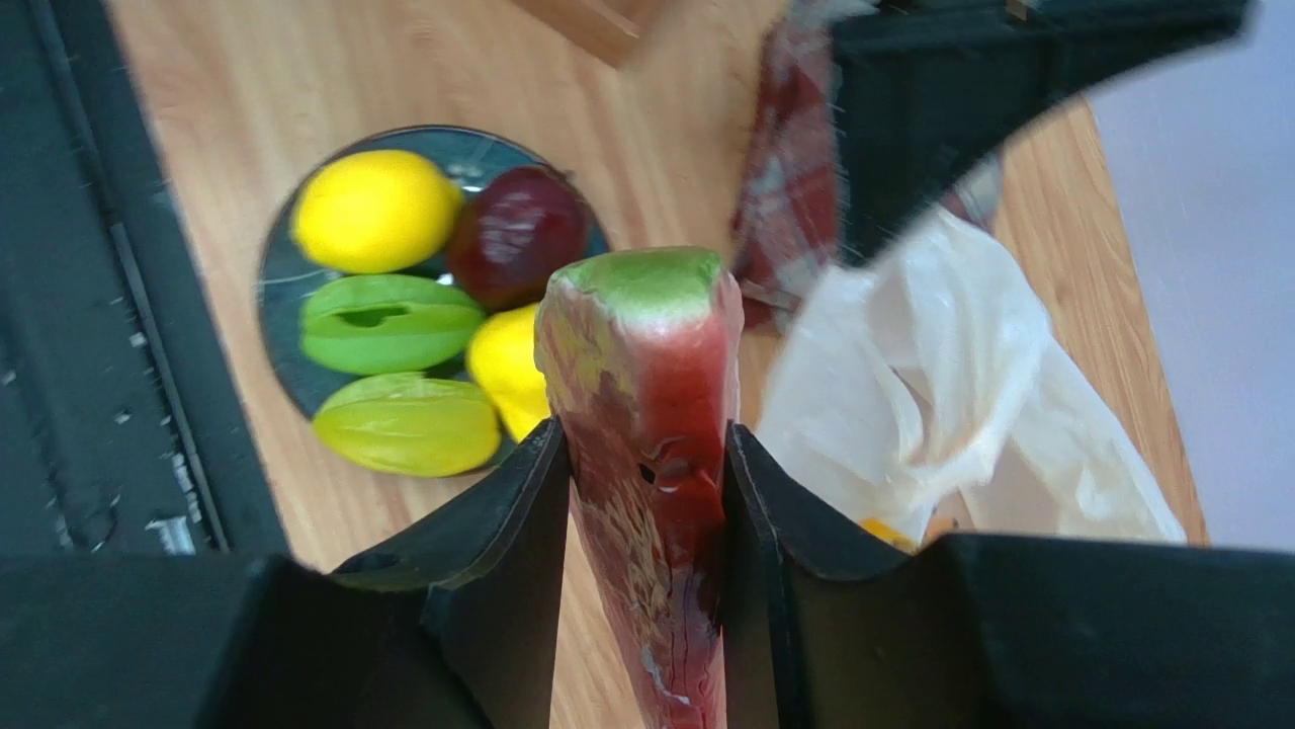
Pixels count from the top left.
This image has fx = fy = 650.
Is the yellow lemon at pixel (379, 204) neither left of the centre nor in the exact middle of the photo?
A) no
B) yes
A
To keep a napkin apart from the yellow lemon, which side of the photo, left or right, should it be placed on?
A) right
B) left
A
